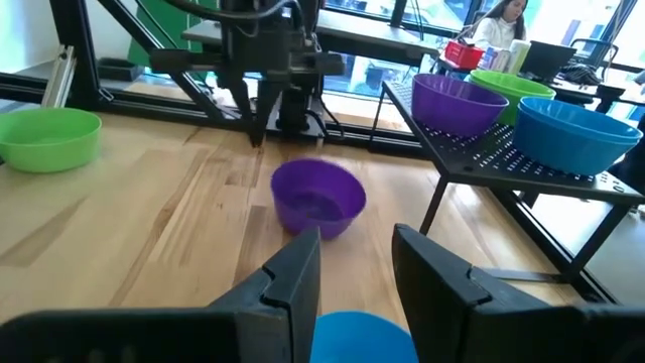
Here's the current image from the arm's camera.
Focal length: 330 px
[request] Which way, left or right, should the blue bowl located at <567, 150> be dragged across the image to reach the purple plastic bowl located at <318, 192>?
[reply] Left
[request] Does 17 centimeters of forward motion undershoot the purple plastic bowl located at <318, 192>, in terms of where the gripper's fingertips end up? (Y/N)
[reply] Y
